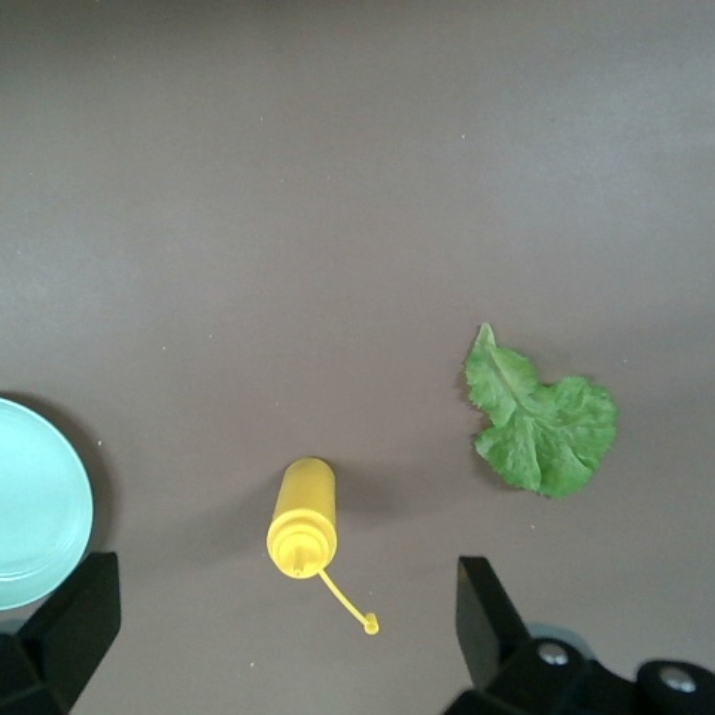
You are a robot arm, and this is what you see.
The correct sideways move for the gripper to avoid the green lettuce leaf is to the left.
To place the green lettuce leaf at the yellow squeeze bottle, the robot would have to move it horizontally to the left in the image.
